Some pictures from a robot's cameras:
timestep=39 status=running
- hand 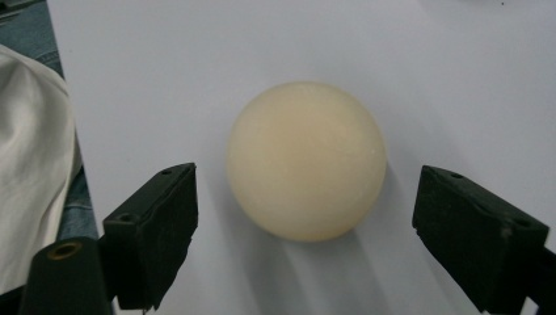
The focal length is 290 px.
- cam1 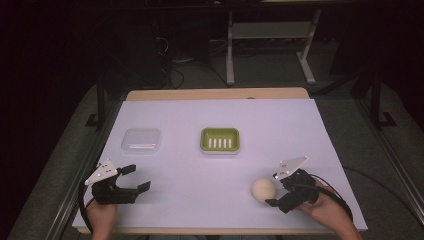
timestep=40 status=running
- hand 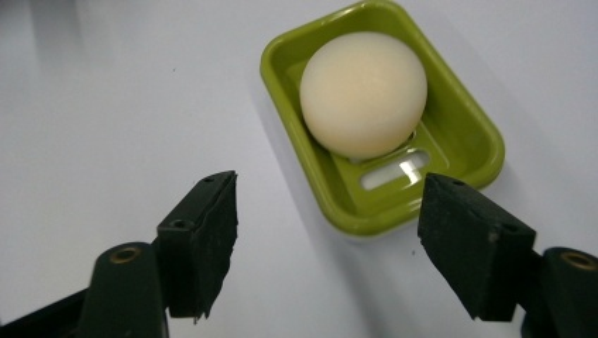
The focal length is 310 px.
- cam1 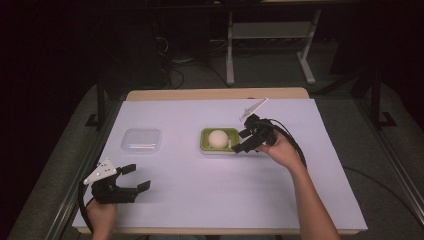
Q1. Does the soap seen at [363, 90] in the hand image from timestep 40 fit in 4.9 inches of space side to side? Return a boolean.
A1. True

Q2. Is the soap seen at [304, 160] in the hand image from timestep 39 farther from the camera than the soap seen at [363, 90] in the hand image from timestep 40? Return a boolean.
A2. False

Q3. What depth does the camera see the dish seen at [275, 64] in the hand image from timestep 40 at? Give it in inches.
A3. 7.4 inches.

